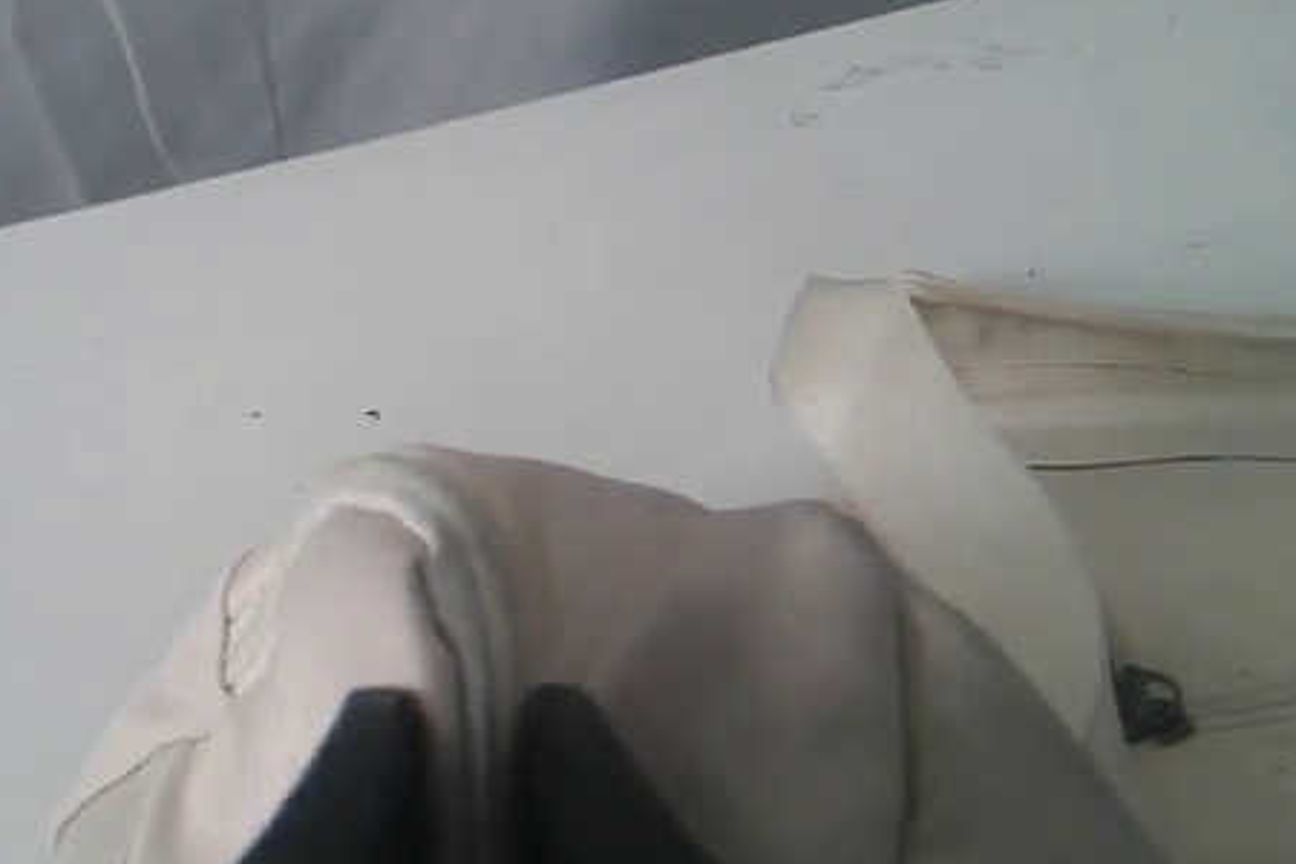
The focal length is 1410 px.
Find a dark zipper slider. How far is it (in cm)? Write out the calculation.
Position in the image: (1150, 704)
Edge pixels: (1146, 669), (1163, 745)
Apparent size = √((1163 − 1146)² + (745 − 669)²) = 78 px
Real size ≈ 1.6 cm
Depth = focal length × real size / apparent size = 1410 × 1.6 / 78 = 28.9 cm
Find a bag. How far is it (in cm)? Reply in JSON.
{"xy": [1130, 491], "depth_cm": 32.8}
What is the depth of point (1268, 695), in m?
0.30
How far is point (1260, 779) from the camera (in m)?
0.28
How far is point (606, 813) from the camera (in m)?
0.09
